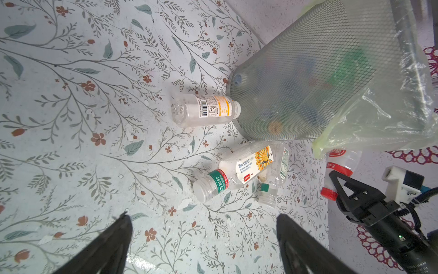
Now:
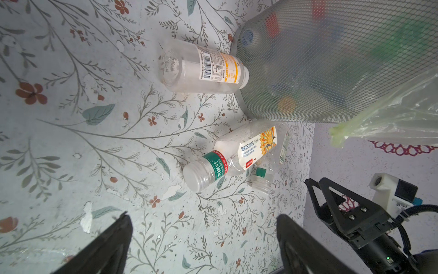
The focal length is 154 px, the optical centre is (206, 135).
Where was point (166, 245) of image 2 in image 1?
[182, 249]
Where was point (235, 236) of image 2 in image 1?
[247, 250]
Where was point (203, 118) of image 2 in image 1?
[207, 144]
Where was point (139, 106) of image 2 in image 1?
[159, 139]
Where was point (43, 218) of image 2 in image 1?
[100, 218]
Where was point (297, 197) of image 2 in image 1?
[315, 215]
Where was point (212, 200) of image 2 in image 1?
[220, 212]
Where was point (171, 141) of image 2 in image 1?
[183, 163]
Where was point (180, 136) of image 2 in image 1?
[189, 159]
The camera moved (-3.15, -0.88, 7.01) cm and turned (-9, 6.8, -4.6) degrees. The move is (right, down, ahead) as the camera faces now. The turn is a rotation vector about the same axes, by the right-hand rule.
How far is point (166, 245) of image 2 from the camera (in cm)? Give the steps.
Match in image 1: (182, 249)
Lens distortion: small, but non-square pixels can throw off triangulation
Depth by eye: about 22.6 cm
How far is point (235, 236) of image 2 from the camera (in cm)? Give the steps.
Match in image 1: (247, 250)
Lens distortion: small, but non-square pixels can throw off triangulation
Depth by eye: about 34.0 cm
